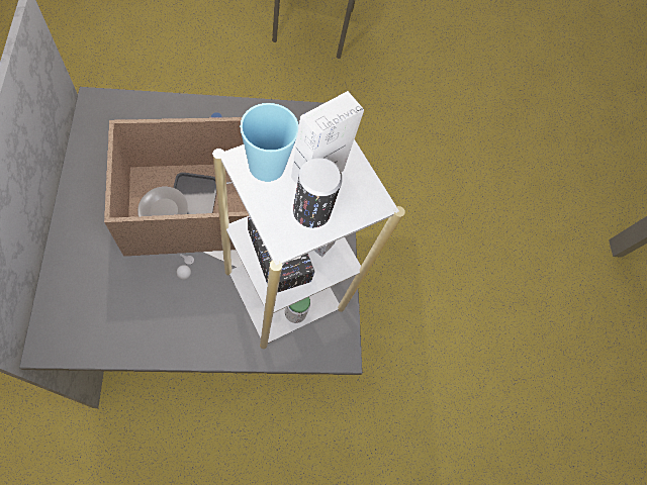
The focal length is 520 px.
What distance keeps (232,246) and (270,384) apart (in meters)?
0.96

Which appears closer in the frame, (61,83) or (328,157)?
(328,157)

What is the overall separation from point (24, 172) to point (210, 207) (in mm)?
494

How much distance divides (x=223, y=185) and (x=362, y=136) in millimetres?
1886

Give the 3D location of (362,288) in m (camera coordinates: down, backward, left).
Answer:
(0.216, -2.434, -0.182)

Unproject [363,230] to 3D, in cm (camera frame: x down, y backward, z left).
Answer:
(-5.7, -255.5, -19.7)

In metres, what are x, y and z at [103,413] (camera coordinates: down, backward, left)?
(0.693, -2.060, 0.889)

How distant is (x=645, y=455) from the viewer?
7.574 feet

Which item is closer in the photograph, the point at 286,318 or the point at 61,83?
the point at 286,318

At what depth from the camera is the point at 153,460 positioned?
6.626ft

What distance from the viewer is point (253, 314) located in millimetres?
1409

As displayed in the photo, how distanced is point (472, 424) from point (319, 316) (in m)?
1.20

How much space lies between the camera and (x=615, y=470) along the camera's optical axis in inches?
89.12

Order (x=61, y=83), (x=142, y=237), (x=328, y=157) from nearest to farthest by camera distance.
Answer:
(x=328, y=157), (x=142, y=237), (x=61, y=83)

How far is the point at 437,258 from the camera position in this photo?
255.2 centimetres

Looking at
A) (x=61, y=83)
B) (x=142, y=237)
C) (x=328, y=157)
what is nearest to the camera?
(x=328, y=157)

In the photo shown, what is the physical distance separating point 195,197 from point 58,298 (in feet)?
1.53

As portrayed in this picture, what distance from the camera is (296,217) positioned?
86.4cm

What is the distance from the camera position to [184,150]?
1493 mm

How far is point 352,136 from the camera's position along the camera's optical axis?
2.711 feet

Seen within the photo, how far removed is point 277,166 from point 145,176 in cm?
83.1

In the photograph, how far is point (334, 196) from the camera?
31.00 inches

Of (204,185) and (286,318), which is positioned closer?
(286,318)
